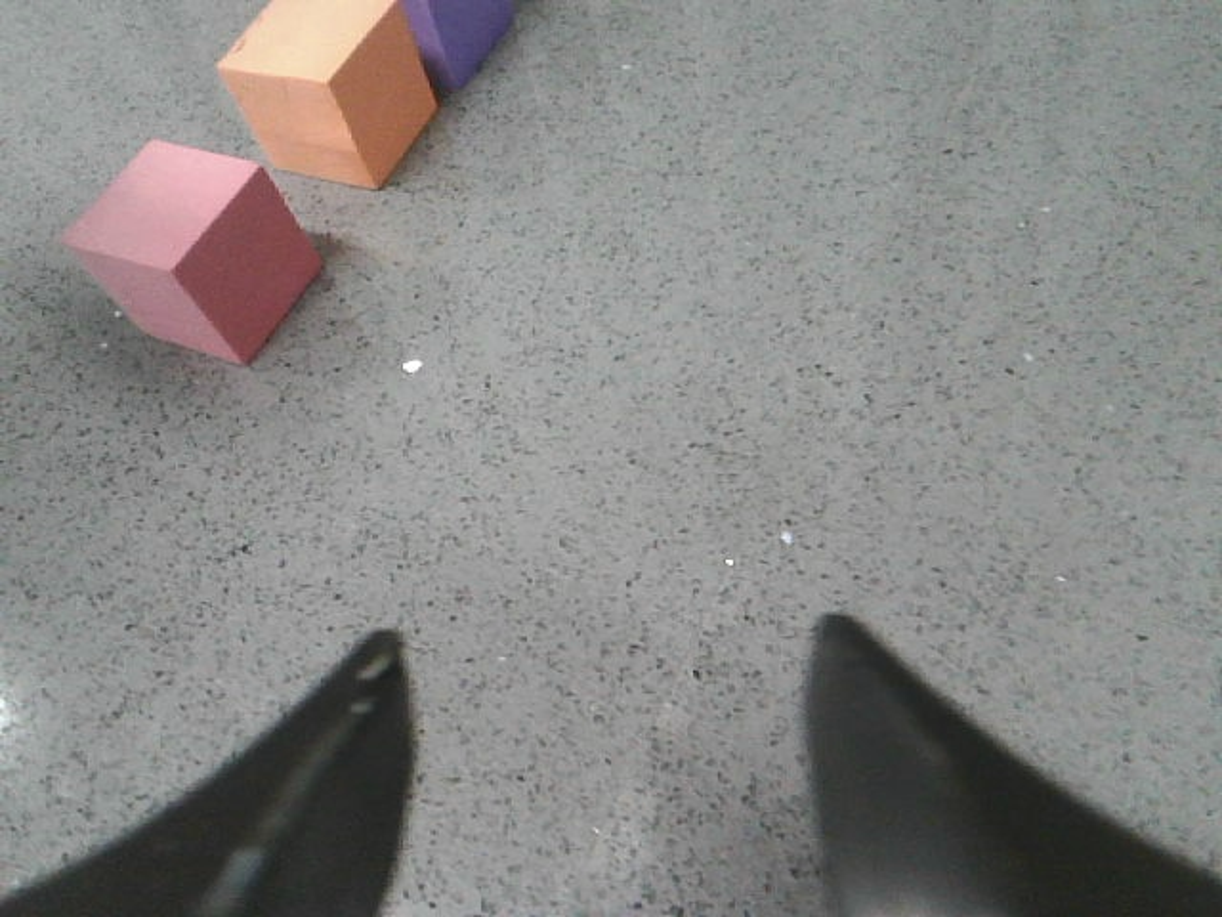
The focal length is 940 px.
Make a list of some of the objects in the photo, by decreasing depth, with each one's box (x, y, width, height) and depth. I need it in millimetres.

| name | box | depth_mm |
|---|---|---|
| orange cube | [218, 0, 219, 187] | 399 |
| red cube | [63, 139, 258, 224] | 357 |

